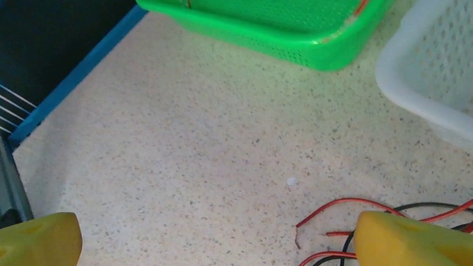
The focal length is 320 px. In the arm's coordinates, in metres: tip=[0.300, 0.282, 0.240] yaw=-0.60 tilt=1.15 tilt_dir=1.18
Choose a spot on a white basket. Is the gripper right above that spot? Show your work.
White basket: pixel (425, 65)
Spot straight below the gripper: below the image
Error right in the image ≈ 0.115 m
Error up in the image ≈ 0.151 m
Image right, in the arm's axes = (cos(yaw), sin(yaw)) = (cos(-0.60), sin(-0.60)) = (0.825, -0.565)
Image up, in the arm's axes = (-sin(yaw), cos(yaw)) = (0.565, 0.825)
Move = error right × image right + error up × image up = 0.115 × (0.825, -0.565) + 0.151 × (0.565, 0.825) = (0.180, 0.060) m
New position = tip + move = (0.300, 0.282) + (0.180, 0.060) = (0.480, 0.342) m
Distance to move = √(0.180² + 0.060²) = 0.190 m
Lined up (within 0.02 m)? 0.190 ≥ 0.02, so no
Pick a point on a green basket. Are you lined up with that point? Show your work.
Green basket: pixel (280, 3)
Spot straight below the gripper: below the image
Error right in the image ≈ 0.010 m
Error up in the image ≈ 0.378 m
Image right, in the arm's axes = (cos(yaw), sin(yaw)) = (cos(-0.60), sin(-0.60)) = (0.825, -0.565)
Image up, in the arm's axes = (-sin(yaw), cos(yaw)) = (0.565, 0.825)
Move = error right × image right + error up × image up = 0.010 × (0.825, -0.565) + 0.378 × (0.565, 0.825) = (0.222, 0.306) m
New position = tip + move = (0.300, 0.282) + (0.222, 0.306) = (0.522, 0.588) m
Distance to move = √(0.222² + 0.306²) = 0.378 m
Lined up (within 0.02 m)? 0.378 ≥ 0.02, so no
